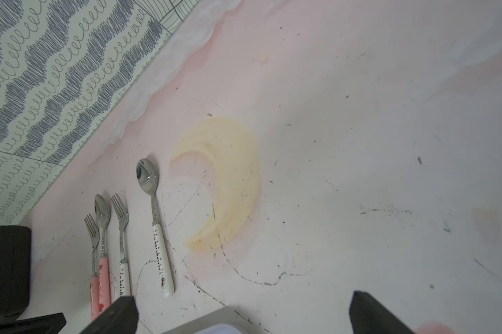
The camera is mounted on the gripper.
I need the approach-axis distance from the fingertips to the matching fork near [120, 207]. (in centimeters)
Around 24.3 cm forward.
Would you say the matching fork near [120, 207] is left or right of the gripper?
My answer: left.
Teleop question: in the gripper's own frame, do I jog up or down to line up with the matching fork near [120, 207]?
The gripper should go down.
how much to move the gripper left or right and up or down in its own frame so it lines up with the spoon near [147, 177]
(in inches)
The gripper should go 5.2 in left and 2.4 in down.
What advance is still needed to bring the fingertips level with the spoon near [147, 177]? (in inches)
I'd say 8.9 in.
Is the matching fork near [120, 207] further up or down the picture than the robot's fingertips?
The matching fork near [120, 207] is further up in the picture.
